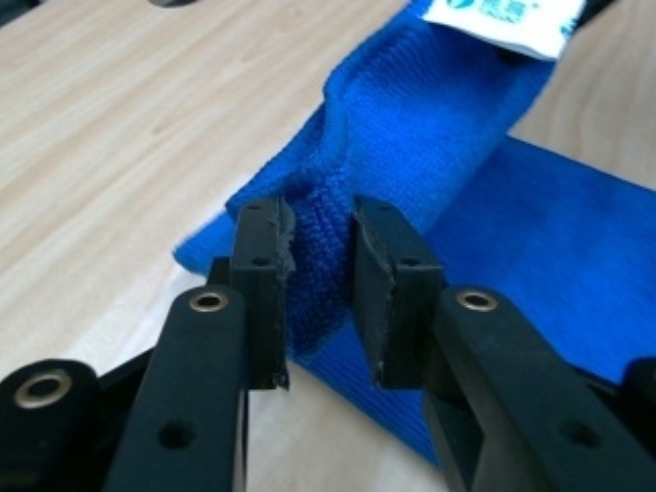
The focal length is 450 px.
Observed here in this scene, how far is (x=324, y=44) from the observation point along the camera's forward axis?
0.912ft

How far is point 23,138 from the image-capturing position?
232mm

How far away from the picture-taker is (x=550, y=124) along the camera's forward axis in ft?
0.771

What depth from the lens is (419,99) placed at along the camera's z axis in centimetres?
12.7

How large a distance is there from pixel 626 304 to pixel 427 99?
11.5 cm

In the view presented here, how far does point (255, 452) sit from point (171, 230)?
10.3 cm

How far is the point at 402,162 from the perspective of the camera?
4.49 inches

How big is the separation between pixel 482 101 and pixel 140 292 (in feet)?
0.474

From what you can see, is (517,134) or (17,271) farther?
(517,134)

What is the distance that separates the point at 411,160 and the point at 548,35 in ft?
0.152

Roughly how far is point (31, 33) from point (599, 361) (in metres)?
0.380

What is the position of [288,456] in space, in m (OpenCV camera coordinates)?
(-0.013, 0.069, 0.145)

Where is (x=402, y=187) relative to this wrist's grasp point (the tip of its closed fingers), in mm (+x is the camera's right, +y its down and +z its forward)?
(24, -10, 4)

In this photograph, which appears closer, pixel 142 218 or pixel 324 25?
pixel 142 218

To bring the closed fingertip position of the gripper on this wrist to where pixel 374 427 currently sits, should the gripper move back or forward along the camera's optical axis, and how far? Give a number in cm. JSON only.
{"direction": "forward", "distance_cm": 4.3}

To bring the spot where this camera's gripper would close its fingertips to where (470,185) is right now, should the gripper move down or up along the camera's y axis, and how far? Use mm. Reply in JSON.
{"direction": "up", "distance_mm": 23}

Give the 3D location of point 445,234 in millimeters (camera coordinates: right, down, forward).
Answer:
(49, -5, 194)

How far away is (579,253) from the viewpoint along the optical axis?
0.190m

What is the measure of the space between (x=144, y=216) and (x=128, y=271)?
0.030 metres

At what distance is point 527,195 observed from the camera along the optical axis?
0.206 meters

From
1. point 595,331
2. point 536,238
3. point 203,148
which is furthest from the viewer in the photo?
point 203,148

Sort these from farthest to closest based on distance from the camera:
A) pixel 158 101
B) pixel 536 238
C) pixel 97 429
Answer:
pixel 158 101 > pixel 536 238 > pixel 97 429

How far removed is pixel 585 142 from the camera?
22.7cm

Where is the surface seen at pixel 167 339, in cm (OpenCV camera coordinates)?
(-2.3, 1.4, 6.3)

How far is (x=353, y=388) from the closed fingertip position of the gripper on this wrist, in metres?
0.072

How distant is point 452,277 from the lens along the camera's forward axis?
0.595ft

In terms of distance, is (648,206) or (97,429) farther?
(648,206)
